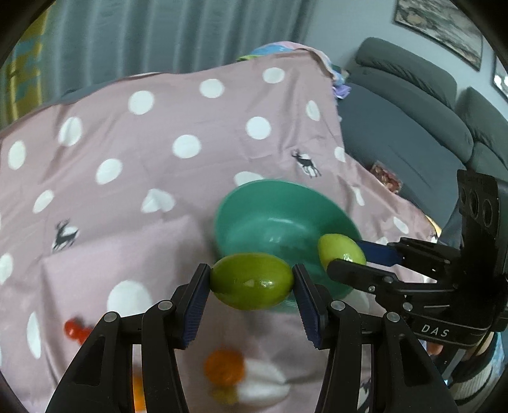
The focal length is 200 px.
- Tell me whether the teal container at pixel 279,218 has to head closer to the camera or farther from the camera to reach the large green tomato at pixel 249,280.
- Closer.
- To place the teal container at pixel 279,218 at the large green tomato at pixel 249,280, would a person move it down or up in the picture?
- Down.
